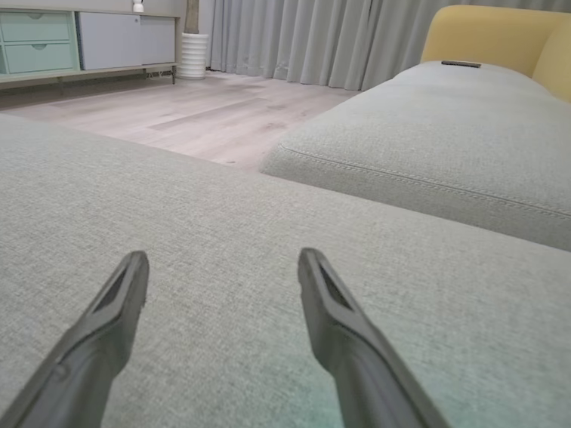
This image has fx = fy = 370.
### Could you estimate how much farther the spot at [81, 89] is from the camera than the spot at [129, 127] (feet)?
2 feet

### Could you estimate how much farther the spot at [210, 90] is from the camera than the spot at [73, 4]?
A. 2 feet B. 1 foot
A.

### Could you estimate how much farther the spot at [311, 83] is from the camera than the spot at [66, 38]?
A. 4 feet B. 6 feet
B.

